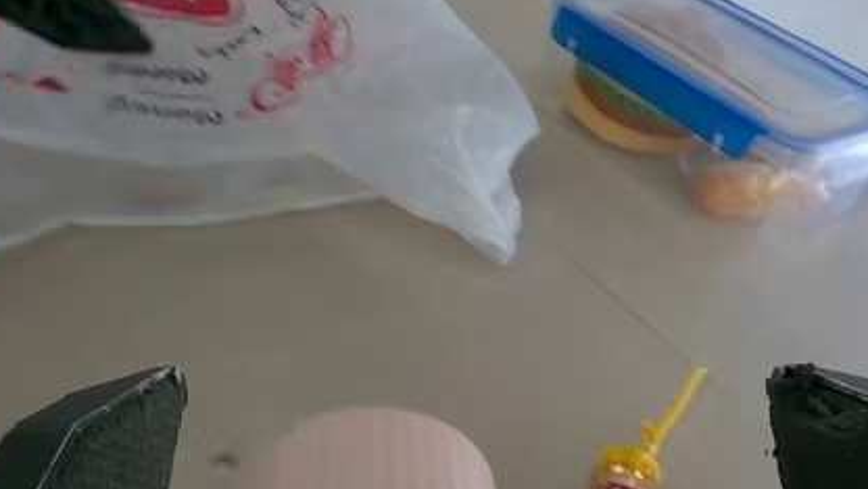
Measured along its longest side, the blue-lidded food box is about 7.8 in.
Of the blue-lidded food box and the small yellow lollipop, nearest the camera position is the small yellow lollipop.
